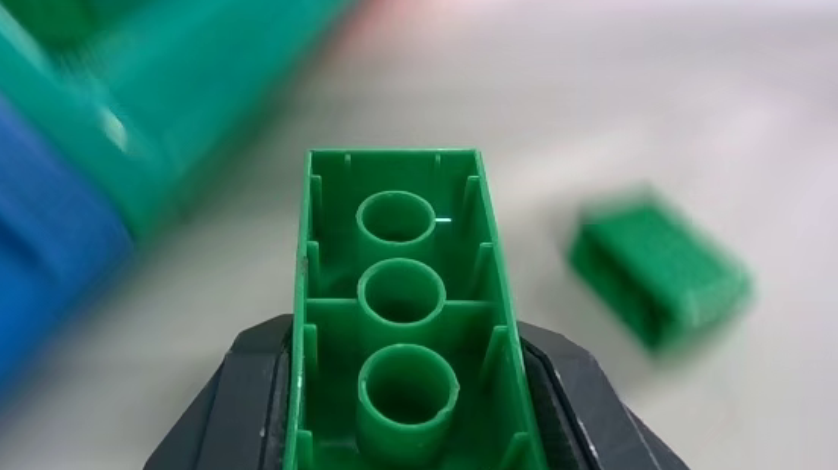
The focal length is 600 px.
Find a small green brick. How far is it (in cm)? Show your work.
Location: (664, 278)
Edge pixels: (601, 208), (714, 327)
Span in pixels = √((714 - 601)² + (327 - 208)²) = 164 px
Real span ≈ 3.5 cm
Distance from the camera = focal length · real span / span in pixels = 600 · 3.5 / 164 = 12.8 cm
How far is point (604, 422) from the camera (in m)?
0.066
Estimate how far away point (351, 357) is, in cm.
9.0
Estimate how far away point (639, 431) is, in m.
0.065
